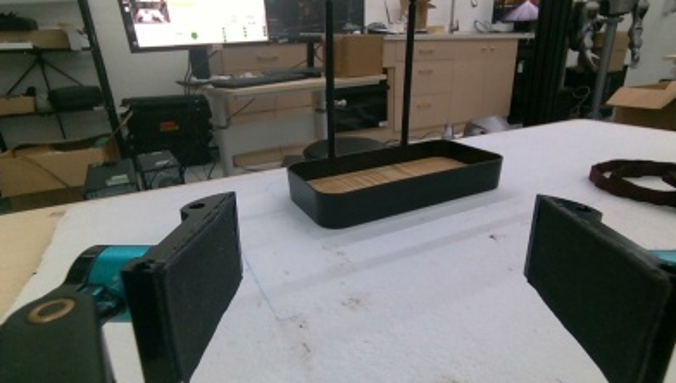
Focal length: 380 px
### Depth reading at the spot at pixel (149, 214)? In mm, please.
342 millimetres

### Depth reading at the spot at pixel (192, 339)? In mm, please.
76 millimetres

### Depth reading at the spot at pixel (516, 228)? In mm, please.
286 millimetres

### Depth reading at the spot at pixel (590, 38)? In mm, please.
3092 millimetres

### Depth reading at the spot at pixel (311, 38)? In mm, please.
1862 millimetres

### Depth reading at the spot at pixel (281, 100)? In mm, please.
2452 millimetres

